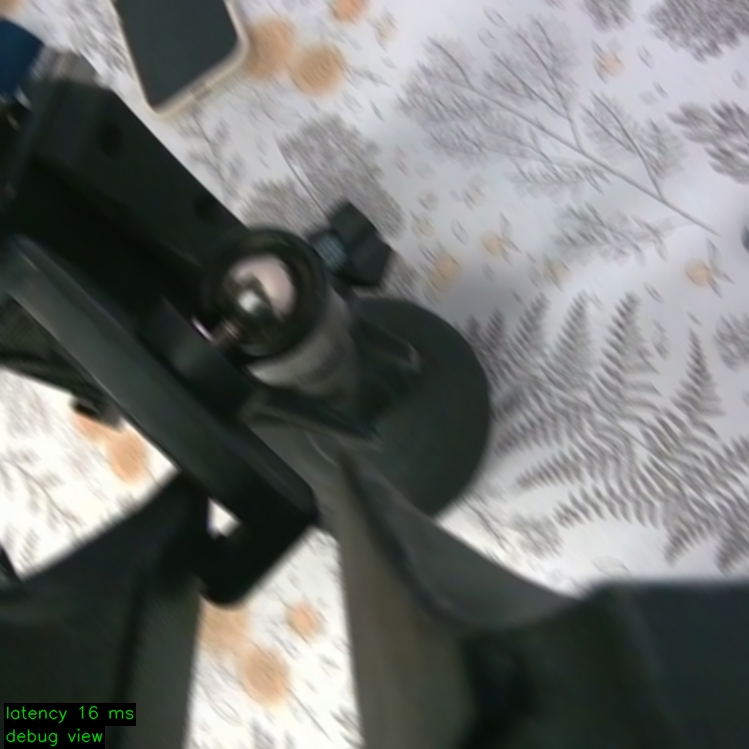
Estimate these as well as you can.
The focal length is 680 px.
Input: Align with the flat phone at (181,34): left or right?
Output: Left
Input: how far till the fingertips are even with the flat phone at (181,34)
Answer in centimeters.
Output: Around 34.7 centimeters
